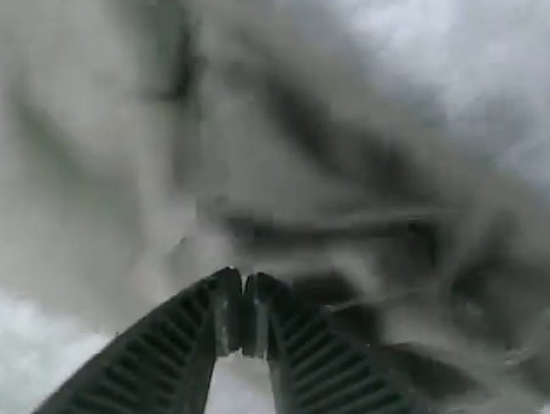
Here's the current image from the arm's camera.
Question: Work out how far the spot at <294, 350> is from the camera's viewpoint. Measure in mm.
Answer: 105 millimetres

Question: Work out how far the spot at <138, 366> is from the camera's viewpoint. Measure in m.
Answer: 0.097 metres

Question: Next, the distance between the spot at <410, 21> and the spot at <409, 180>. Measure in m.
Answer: 0.040 metres

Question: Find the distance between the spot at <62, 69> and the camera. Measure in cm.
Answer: 14.1 centimetres

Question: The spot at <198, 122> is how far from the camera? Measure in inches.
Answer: 5.6 inches

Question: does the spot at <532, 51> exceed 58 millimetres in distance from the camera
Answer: Yes

